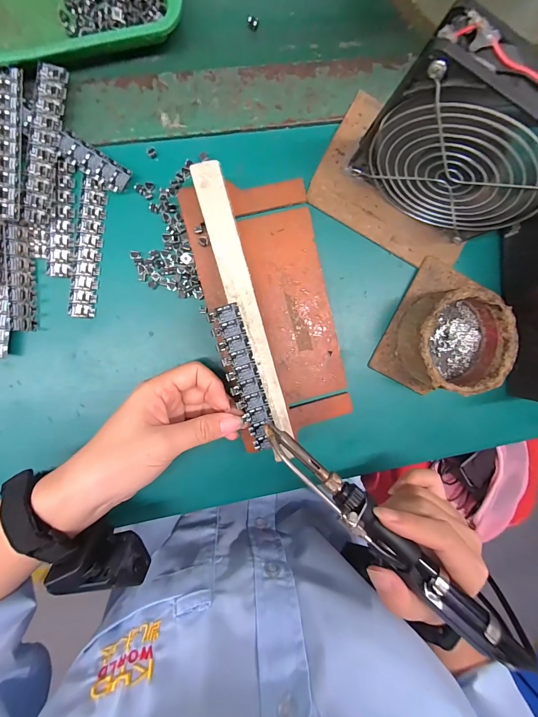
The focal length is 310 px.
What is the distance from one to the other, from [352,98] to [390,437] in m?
0.291

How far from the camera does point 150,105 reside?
24.2 centimetres

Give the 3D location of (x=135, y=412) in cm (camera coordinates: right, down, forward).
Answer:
(-8.8, 3.5, 20.8)

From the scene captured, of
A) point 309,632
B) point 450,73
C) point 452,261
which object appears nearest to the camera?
point 450,73

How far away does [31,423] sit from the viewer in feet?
0.828

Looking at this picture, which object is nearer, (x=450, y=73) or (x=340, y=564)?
(x=450, y=73)

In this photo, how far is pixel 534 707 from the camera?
1129 millimetres

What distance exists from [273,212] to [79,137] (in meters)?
0.153

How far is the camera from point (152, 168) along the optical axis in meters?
0.245

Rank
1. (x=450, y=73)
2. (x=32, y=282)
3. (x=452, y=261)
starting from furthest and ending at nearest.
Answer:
1. (x=452, y=261)
2. (x=32, y=282)
3. (x=450, y=73)

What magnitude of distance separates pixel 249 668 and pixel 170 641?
0.050 metres

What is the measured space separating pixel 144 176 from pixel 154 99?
0.059 metres

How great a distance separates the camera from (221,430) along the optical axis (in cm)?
22.5

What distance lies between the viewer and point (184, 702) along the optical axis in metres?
0.171

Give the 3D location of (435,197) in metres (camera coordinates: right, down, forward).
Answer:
(0.123, -0.119, 0.233)

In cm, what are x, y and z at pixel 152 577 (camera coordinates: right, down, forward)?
(-8.8, 16.5, 23.7)

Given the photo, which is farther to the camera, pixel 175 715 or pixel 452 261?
pixel 452 261

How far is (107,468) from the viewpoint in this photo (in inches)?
7.66

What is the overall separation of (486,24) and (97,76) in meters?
0.256

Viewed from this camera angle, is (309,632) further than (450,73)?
Yes

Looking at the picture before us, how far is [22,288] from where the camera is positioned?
0.769 feet

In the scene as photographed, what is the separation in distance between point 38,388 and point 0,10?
0.916ft

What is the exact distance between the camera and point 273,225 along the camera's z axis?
256 mm
